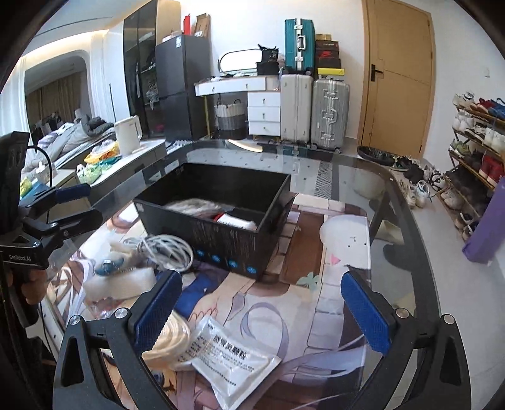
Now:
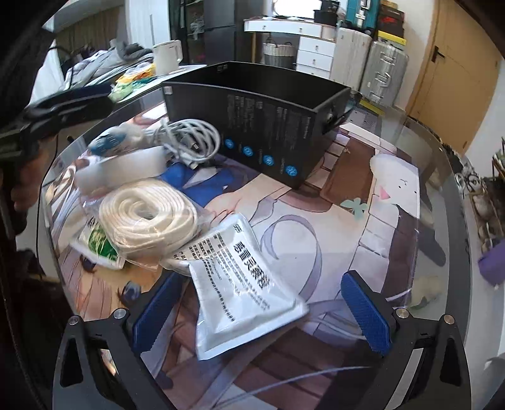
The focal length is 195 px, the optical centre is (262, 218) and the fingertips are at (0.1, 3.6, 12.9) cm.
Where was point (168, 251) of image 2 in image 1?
[173, 358]
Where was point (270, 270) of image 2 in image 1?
[247, 347]
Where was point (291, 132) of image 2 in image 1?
[244, 246]
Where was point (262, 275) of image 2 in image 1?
[240, 351]
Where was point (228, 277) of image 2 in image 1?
[219, 360]
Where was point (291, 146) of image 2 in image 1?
[246, 255]
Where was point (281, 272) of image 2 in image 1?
[258, 346]
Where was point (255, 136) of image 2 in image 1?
[219, 247]
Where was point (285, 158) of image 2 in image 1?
[244, 262]
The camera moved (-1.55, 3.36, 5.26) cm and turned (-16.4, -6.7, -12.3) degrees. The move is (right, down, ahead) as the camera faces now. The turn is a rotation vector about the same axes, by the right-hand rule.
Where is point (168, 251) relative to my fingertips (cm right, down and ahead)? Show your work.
Match in image 1: (173, 358)
Lens distortion: too large to triangulate
Depth ≈ 11.1 cm
Right of the camera ≈ -5.9 cm
Down from the camera ≈ 2.1 cm
From the fingertips = (right, down, depth) - fingertips = (-5.9, 2.1, 11.1) - (0.1, 3.6, 12.9) = (-6.0, -1.5, -1.8) cm
Between the fingers? no
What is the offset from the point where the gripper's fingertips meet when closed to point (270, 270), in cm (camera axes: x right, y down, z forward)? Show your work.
Match in image 1: (247, 347)
Lens distortion: too large to triangulate
Depth ≈ 11.9 cm
Right of the camera = (x - centre x) × depth / focal length = (270 - 262) × 11.9 / 195 = 0.5 cm
Down from the camera = (y - centre y) × depth / focal length = (270 - 218) × 11.9 / 195 = 3.2 cm
From the fingertips = (right, down, depth) - fingertips = (0.5, 3.2, 11.9) - (0.1, 3.6, 12.9) = (0.4, -0.4, -1.0) cm
Between the fingers? yes
